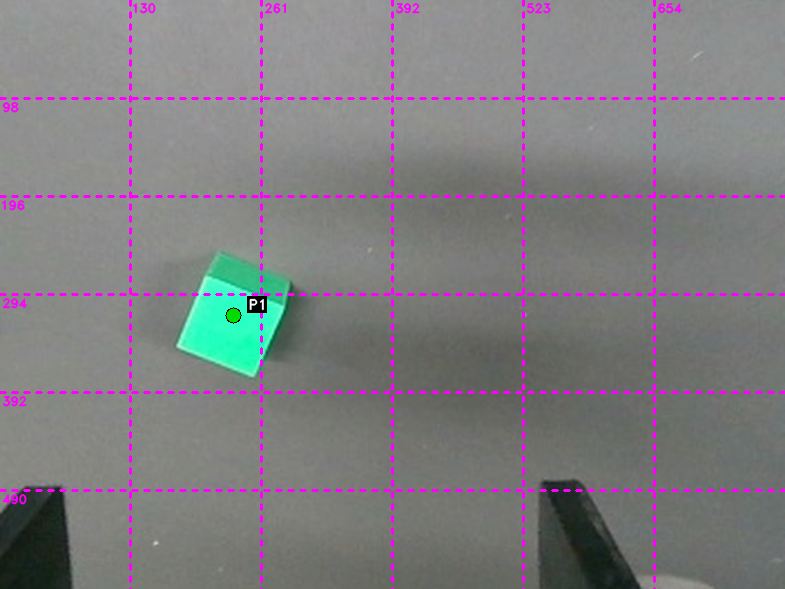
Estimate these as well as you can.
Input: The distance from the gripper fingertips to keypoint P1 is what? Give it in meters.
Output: 0.198 m
